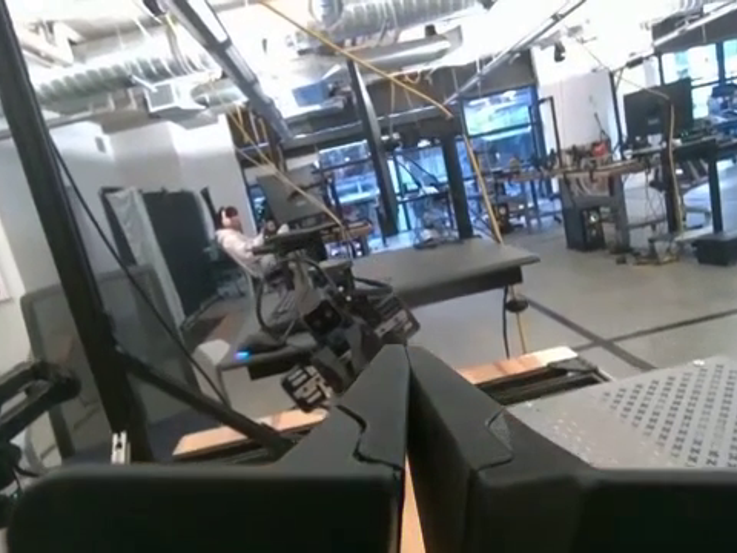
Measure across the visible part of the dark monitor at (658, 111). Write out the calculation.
Physical size: about 40.8 cm
Endpoints: (654, 86), (663, 134)
Apparent size = sqrt((663 - 654)^2 + (134 - 86)^2) = 49 px
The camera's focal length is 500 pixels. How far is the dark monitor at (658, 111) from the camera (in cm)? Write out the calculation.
Depth = focal length * physical size / apparent size = 500 * 40.8 / 49 = 416.3 cm
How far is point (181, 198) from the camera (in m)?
5.440
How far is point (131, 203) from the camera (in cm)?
524.8
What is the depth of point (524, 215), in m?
5.572
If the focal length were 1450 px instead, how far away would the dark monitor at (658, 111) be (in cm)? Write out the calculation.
Depth = focal length * physical size / apparent size = 1450 * 40.8 / 49 = 1207.3 cm
